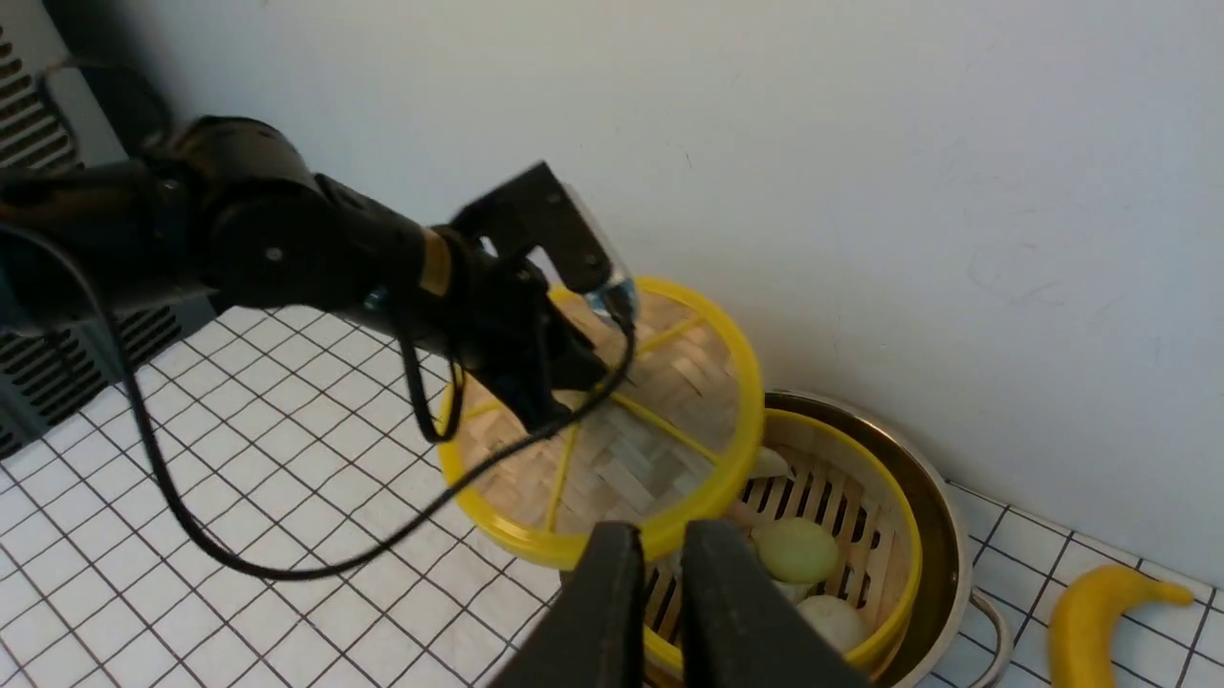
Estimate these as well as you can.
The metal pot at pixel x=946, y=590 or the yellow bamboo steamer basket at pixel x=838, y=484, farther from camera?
yellow bamboo steamer basket
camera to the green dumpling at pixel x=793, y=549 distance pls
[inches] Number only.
23.9
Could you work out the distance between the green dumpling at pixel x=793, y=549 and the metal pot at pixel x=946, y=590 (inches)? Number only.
4.0
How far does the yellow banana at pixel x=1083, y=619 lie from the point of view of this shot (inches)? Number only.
22.8
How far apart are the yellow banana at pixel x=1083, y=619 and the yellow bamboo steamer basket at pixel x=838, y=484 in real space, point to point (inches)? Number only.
7.3
